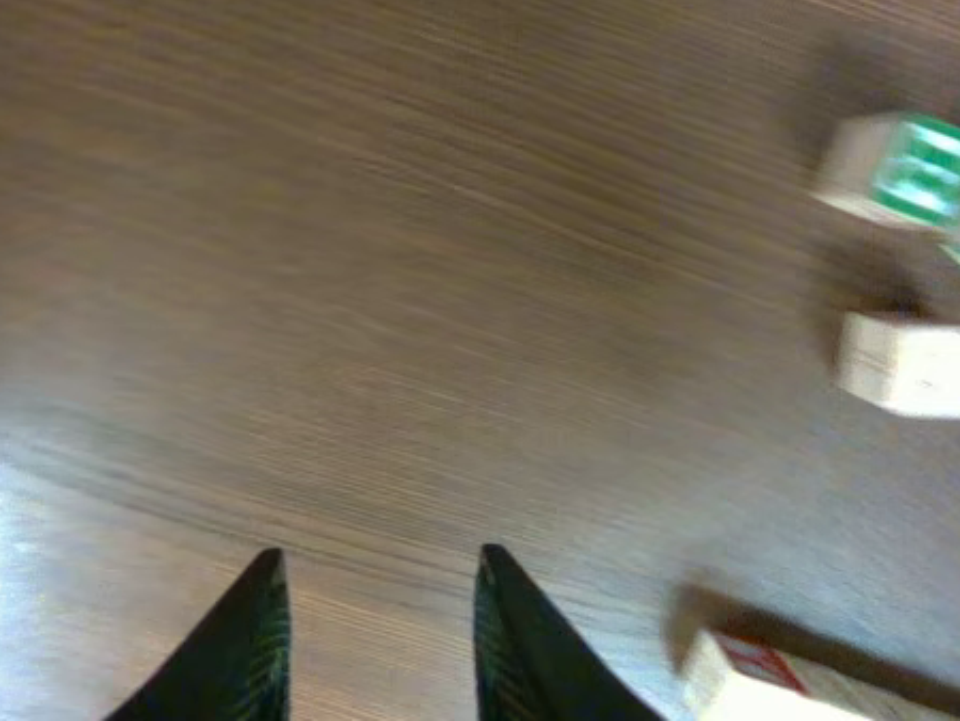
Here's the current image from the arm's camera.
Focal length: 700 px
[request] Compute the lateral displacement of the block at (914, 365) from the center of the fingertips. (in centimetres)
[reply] right: 18.4 cm
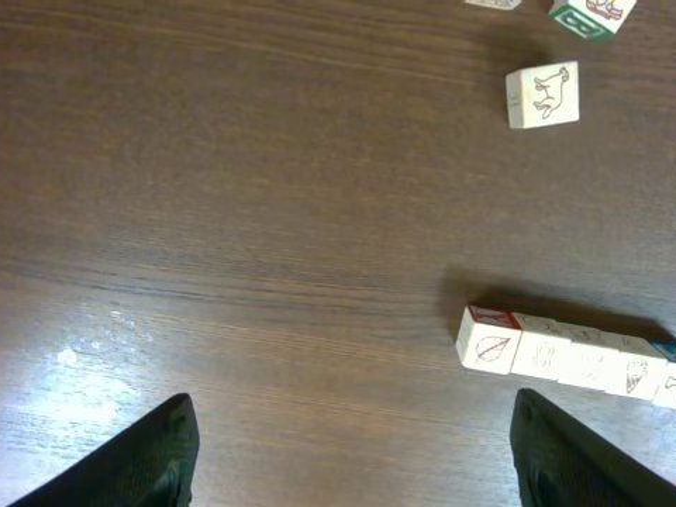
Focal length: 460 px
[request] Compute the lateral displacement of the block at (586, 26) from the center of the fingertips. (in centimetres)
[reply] right: 12.0 cm
